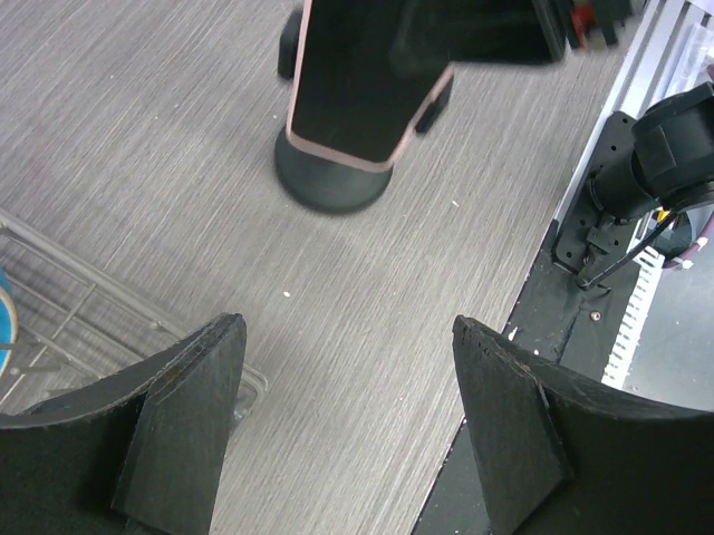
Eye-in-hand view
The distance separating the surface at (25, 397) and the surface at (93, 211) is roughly 15.6 centimeters.
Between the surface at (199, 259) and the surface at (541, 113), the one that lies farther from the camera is the surface at (541, 113).
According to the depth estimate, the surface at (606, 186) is 42.6 centimeters from the camera.
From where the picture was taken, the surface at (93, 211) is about 37.2 centimeters away.
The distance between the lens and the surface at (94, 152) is 38.3 centimeters.
